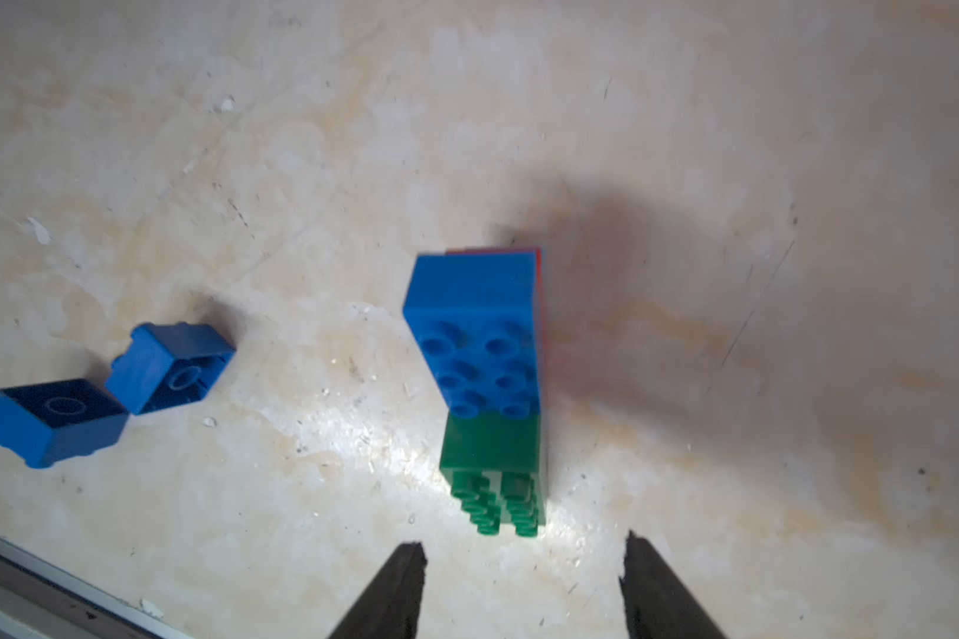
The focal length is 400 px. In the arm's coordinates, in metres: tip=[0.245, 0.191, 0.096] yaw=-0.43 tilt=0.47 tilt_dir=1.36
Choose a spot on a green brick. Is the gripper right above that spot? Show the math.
Green brick: at (492, 468)
Spot straight below the gripper: (533, 507)
Gap right in the image: about -0.012 m
Gap up in the image: about 0.017 m
Image right, in the arm's axes = (cos(yaw), sin(yaw)) = (cos(-0.43), sin(-0.43)) = (0.909, -0.417)
Image up, in the arm's axes = (-sin(yaw), cos(yaw)) = (0.417, 0.909)
Move = gap right * image right + gap up * image up = -0.012 * (0.909, -0.417) + 0.017 * (0.417, 0.909) = (-0.004, 0.020) m
Target = tip + move = (0.245, 0.191) + (-0.004, 0.020) = (0.241, 0.211) m
Distance to move = sqrt((-0.004)^2 + 0.020^2) = 0.02040 m
Lined up (within 0.02 m)? 0.02040 >= 0.02, so no
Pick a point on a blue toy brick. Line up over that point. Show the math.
Blue toy brick: at (55, 421)
Spot straight below the gripper: (533, 507)
Gap right in the image: about -0.216 m
Gap up in the image: about 0.018 m
Image right, in the arm's axes = (cos(yaw), sin(yaw)) = (cos(-0.43), sin(-0.43)) = (0.909, -0.417)
Image up, in the arm's axes = (-sin(yaw), cos(yaw)) = (0.417, 0.909)
Move = gap right * image right + gap up * image up = -0.216 * (0.909, -0.417) + 0.018 * (0.417, 0.909) = (-0.189, 0.106) m
Target = tip + move = (0.245, 0.191) + (-0.189, 0.106) = (0.056, 0.297) m
Distance to move = sqrt((-0.189)^2 + 0.106^2) = 0.217 m
Already lined up (within 0.02 m)? 0.217 >= 0.02, so no
